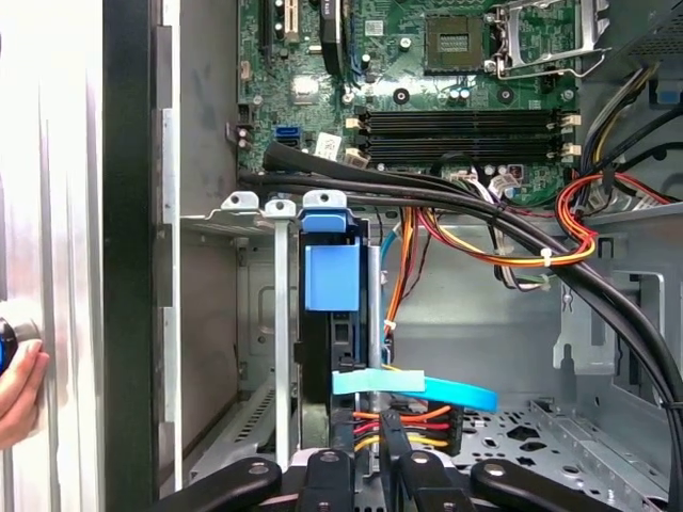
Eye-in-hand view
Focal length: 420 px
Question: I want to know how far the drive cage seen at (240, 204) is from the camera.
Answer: 171 mm.

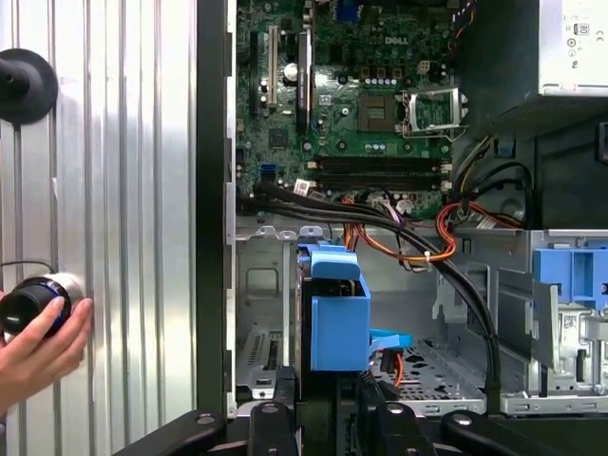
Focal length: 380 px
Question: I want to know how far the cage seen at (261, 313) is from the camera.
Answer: 433 mm.

